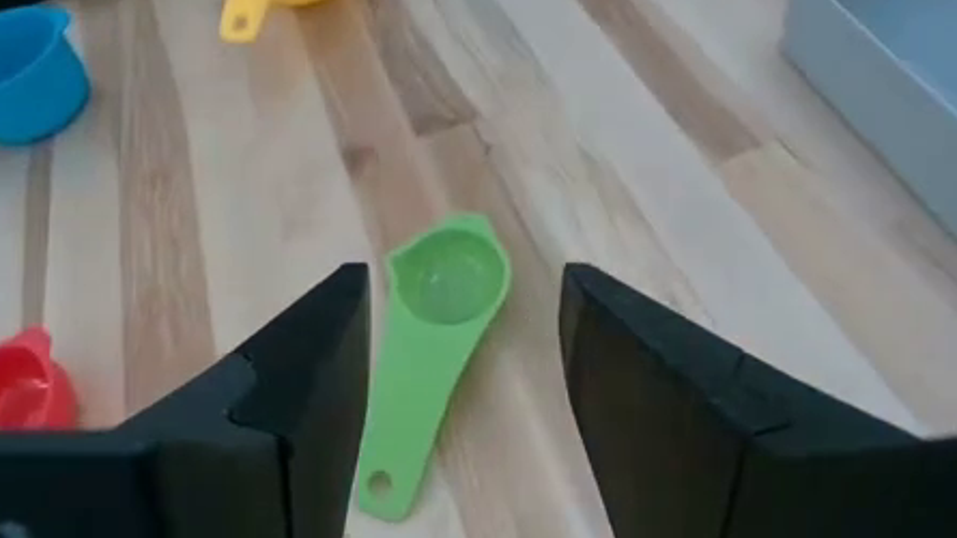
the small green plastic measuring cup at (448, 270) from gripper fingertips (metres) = 0.217
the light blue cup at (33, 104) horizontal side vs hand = left
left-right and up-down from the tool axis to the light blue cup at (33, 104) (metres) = 0.249 to the left, then 0.056 down
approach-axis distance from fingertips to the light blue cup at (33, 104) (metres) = 0.333
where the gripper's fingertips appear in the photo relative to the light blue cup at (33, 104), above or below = below
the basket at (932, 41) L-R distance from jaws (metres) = 0.273 to the right
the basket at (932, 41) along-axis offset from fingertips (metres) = 0.280
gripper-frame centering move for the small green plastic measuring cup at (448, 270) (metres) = 0.008 to the right, then 0.099 down
